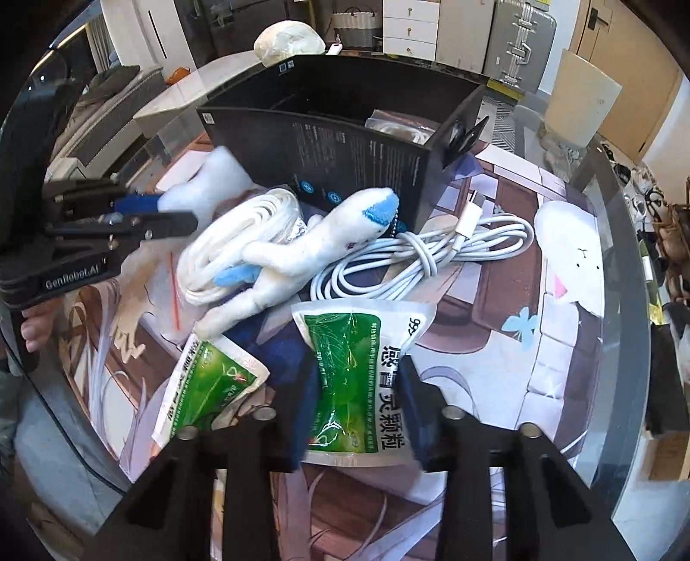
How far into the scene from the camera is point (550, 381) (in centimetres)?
12.0

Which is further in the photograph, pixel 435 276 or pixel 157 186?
pixel 157 186

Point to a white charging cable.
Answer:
[431, 255]

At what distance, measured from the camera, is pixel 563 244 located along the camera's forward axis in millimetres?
155

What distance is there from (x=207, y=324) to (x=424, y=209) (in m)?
0.128

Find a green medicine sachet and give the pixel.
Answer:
(358,371)

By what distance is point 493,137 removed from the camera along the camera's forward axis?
885mm

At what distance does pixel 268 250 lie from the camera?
11.1 centimetres

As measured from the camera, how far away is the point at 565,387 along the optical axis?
11.7 centimetres

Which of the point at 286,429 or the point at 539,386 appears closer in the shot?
the point at 286,429

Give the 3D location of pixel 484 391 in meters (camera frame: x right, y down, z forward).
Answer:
(0.066, 0.049, 0.122)

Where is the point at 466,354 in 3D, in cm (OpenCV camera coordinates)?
(5.8, 2.9, 13.0)

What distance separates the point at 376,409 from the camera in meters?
0.107

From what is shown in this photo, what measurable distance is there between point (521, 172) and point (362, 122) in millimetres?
155

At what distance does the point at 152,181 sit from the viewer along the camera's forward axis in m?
0.211

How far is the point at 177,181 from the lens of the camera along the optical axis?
0.666 ft

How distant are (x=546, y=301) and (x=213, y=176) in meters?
0.243

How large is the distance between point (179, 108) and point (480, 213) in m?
0.927

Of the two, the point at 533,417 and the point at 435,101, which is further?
the point at 435,101
